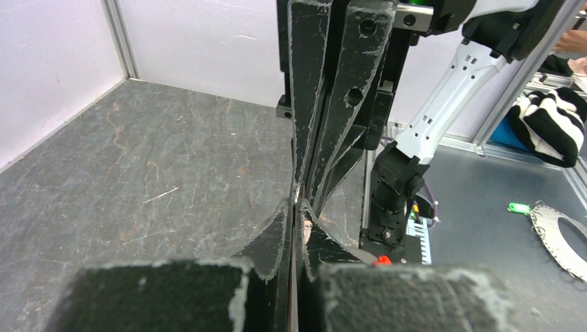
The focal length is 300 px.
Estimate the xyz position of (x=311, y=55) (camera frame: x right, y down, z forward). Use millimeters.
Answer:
(6, -54, 146)

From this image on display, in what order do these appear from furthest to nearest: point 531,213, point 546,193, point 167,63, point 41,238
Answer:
1. point 167,63
2. point 546,193
3. point 531,213
4. point 41,238

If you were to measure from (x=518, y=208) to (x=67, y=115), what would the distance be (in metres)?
1.058

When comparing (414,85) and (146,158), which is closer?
(146,158)

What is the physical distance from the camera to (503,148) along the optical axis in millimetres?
799

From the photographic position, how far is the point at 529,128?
73.7cm

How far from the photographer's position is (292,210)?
0.129 meters

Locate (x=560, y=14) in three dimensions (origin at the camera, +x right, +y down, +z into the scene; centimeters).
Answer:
(50.5, -29.3, 57.2)

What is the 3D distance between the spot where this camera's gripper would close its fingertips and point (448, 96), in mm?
407

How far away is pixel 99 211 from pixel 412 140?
565 millimetres

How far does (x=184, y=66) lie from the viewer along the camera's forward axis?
85.6 centimetres

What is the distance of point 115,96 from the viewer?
794 mm

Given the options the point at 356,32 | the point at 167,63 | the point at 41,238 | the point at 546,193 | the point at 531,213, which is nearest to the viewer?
the point at 356,32

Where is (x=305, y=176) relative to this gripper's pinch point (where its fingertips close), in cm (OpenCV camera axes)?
(0.6, -1.4, 1.0)

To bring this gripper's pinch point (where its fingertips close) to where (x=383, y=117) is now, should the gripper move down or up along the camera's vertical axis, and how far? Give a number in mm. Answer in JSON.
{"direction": "up", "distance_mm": 49}

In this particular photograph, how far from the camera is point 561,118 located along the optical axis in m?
0.706

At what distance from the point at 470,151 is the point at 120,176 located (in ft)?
2.754

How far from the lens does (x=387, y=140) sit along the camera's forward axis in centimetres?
76.2

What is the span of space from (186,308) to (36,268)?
593 mm

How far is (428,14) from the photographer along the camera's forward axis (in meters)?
0.143

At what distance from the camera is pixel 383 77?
0.181 m

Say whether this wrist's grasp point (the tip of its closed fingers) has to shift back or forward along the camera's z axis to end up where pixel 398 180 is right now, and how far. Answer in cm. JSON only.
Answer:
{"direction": "forward", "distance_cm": 36.3}

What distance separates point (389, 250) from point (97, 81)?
83.8cm

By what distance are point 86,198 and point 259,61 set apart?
51.0 centimetres

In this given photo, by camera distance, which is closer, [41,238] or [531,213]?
[41,238]

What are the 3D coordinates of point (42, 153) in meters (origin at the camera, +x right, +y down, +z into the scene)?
(-0.536, -0.027, 0.622)

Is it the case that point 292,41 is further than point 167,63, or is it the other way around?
point 167,63
